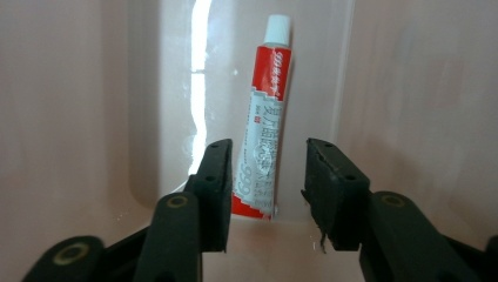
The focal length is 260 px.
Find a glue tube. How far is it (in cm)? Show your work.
Position in the image: (264, 128)
Endpoints: (248, 114), (282, 118)
Size in the image = sqrt((282 - 248)**2 + (118 - 114)**2) = 34 px
Physical size ~ 2.2 cm
Distance from the camera = focal length * physical size / size in the image = 260 * 2.2 / 34 = 16.8 cm
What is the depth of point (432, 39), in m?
0.158
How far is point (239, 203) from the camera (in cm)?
17.9
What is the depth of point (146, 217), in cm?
18.7
